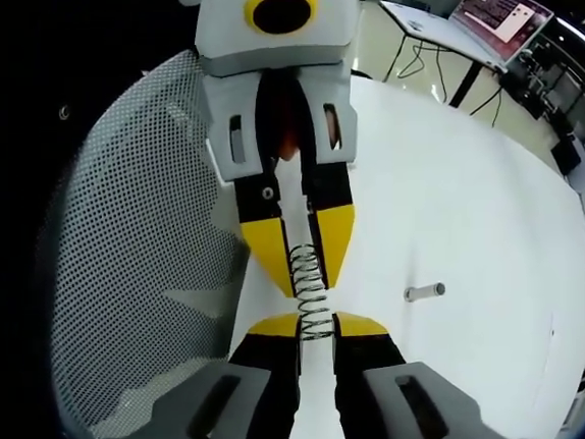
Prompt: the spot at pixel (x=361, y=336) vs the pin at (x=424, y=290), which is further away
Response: The pin at (x=424, y=290).

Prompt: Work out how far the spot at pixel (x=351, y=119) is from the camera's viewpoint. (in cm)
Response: About 10 centimeters.

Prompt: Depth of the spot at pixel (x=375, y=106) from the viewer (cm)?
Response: About 32 centimeters.

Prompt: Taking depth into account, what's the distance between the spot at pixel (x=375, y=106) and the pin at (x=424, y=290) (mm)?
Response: About 312 millimeters.

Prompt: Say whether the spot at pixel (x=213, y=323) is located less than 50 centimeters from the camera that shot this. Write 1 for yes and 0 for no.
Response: 1

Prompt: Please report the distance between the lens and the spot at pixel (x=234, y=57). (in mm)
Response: About 75 millimeters.

